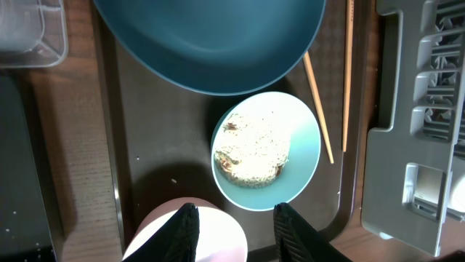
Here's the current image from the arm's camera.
Would moving right or moving left take the gripper away from the brown tray at x=162, y=117? right
Looking at the picture, are the fingertips to the right or to the left of the rice? left
If the camera-carrying gripper advances 28 cm, do the fingertips stop short of the point even with the rice? no
